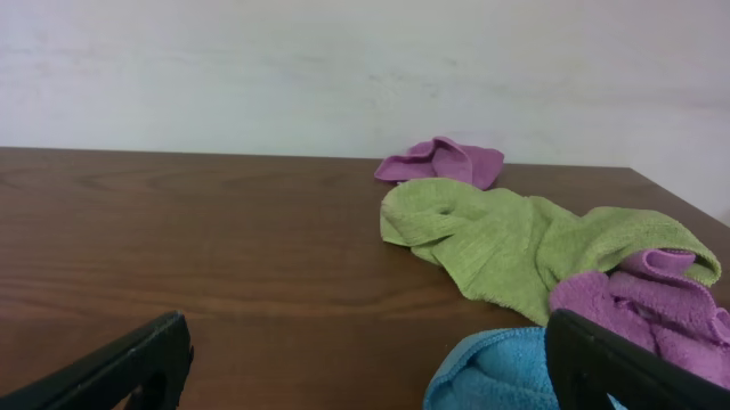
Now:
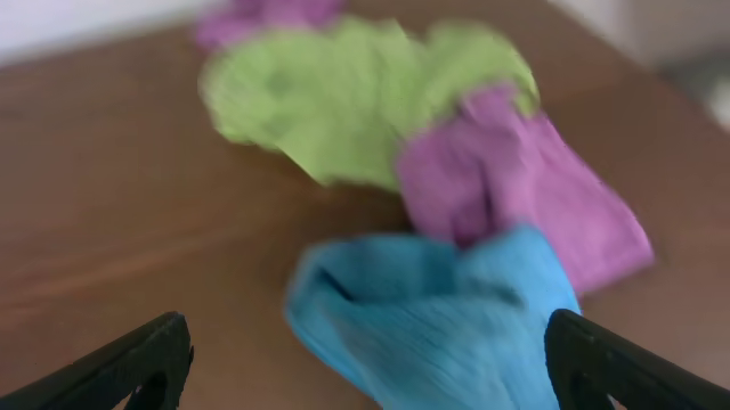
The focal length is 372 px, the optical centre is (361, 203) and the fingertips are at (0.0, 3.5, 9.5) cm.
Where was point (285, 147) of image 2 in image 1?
[442, 259]
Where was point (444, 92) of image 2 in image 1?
[609, 248]
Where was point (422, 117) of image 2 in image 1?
[586, 263]
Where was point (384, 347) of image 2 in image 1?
out of view
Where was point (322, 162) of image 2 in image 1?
[474, 280]
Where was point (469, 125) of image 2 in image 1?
[639, 278]
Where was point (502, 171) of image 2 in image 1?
[677, 334]
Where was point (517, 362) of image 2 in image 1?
out of view
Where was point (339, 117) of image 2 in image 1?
[498, 248]
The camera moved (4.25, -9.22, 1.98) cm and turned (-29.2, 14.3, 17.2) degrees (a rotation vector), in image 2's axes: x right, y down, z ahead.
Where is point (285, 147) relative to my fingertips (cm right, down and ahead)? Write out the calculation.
Same point in image 1: (442, 259)
Lens distortion: small
Corrected for the turn = (442, 259) rotated by (29.2, -14.3, -17.2) degrees = (333, 52)
Parallax in y = 52 - 147 = -95 px
Pixels from centre = 52 - 203 = -151 px
Depth = (focal length * move down - pixels from centre * move ahead) / parallax = (372 * (-9.22) - (-151) * 1.98) / (-95) = (-3429.84 - (-298.98)) / (-95) = -3130.86 / (-95) = 33.0 cm
Right of the camera = (x - centre x) * depth / focal length = (285 - 361) * 33.0 / 372 = -6.7 cm
Down from the camera = (y - centre y) * depth / focal length = (147 - 203) * 33.0 / 372 = -5.0 cm
From the fingertips = (right, down, depth) - fingertips = (-6.7, -5.0, 33.0) - (0.0, 3.5, 9.5) = (-6.7, -8.5, 23.5) cm
If I closed now, would that point be between the fingertips? no
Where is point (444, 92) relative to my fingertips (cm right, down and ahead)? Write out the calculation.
Same point in image 1: (609, 248)
Lens distortion: small
Corrected for the turn = (609, 248) rotated by (29.2, -14.3, -17.2) degrees = (485, -5)
Parallax in y = -5 - 92 = -97 px
Pixels from centre = -5 - 203 = -208 px
Depth = (focal length * move down - pixels from centre * move ahead) / parallax = (372 * (-9.22) - (-208) * 1.98) / (-97) = (-3429.84 - (-411.84)) / (-97) = -3018 / (-97) = 31.1 cm
Right of the camera = (x - centre x) * depth / focal length = (444 - 361) * 31.1 / 372 = 6.9 cm
Down from the camera = (y - centre y) * depth / focal length = (92 - 203) * 31.1 / 372 = -9.3 cm
From the fingertips = (right, down, depth) - fingertips = (6.9, -9.3, 31.1) - (0.0, 3.5, 9.5) = (6.9, -12.8, 21.6) cm
If I closed now, would that point be between the fingertips? no
